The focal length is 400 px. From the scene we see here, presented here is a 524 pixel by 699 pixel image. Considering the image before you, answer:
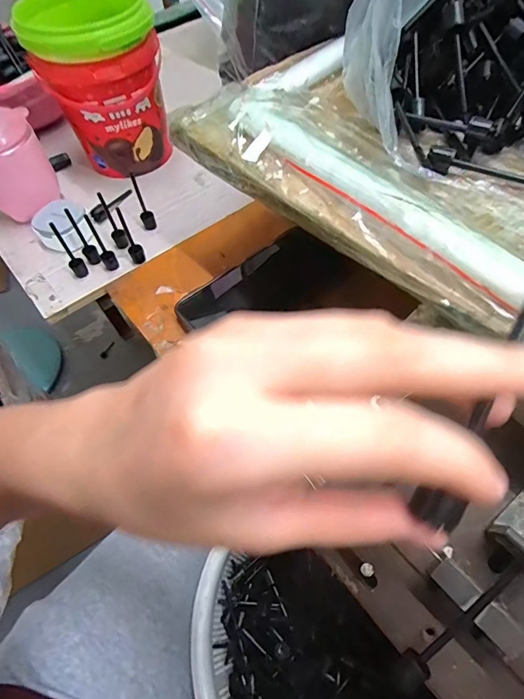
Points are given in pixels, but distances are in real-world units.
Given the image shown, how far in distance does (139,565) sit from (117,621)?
50 mm

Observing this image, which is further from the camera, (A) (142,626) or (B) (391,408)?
(A) (142,626)

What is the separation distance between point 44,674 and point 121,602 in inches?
2.90

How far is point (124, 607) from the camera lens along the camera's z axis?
0.374 meters

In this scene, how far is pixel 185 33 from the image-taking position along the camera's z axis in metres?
0.778

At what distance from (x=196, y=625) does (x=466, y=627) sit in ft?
0.925

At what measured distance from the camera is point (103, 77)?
16.53 inches

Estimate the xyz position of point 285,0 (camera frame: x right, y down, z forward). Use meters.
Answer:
(0.023, -0.307, 0.376)

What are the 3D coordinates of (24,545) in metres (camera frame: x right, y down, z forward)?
(-0.353, 0.295, 0.604)

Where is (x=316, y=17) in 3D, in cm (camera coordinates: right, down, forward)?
(5.1, -30.0, 38.4)

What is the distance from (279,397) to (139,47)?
481 mm

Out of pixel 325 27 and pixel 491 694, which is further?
pixel 325 27

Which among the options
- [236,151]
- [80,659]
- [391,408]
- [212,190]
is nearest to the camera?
[391,408]

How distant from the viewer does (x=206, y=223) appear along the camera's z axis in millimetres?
474

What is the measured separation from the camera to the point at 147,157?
20.34 inches

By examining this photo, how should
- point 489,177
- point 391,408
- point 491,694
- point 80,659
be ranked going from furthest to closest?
point 80,659 > point 489,177 > point 491,694 > point 391,408

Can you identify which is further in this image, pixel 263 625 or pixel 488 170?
pixel 263 625

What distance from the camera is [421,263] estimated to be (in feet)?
0.709

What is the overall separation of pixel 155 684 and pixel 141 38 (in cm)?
61.9

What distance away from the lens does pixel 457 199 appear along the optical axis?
250 mm

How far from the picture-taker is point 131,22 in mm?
415

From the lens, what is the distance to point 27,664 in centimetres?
34.1

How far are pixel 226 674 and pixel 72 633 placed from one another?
0.538 ft
